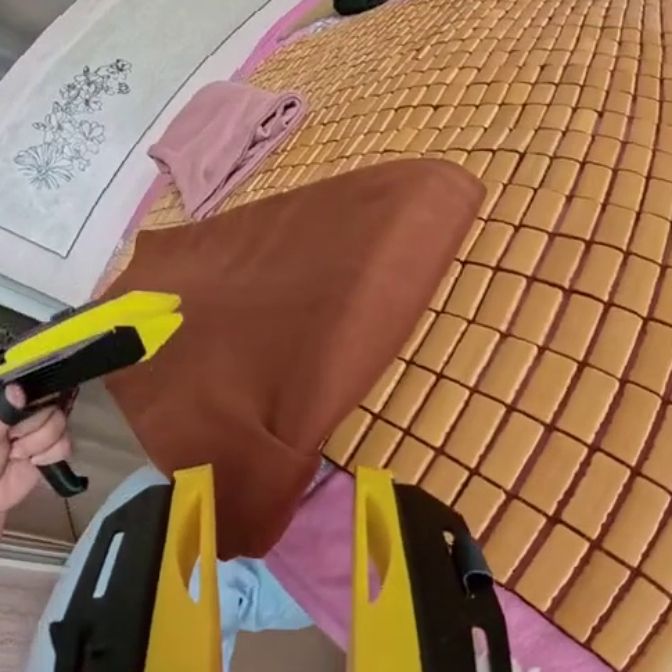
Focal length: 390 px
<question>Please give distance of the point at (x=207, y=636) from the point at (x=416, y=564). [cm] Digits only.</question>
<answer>4.7</answer>
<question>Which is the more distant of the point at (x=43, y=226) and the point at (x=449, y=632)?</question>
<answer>point at (x=43, y=226)</answer>
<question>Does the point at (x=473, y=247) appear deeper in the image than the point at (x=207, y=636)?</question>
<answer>Yes</answer>
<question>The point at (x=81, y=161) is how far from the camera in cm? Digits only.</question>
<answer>84.0</answer>
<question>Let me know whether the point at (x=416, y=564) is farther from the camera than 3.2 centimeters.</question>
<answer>Yes</answer>
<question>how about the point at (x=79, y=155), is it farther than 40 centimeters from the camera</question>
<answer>Yes</answer>
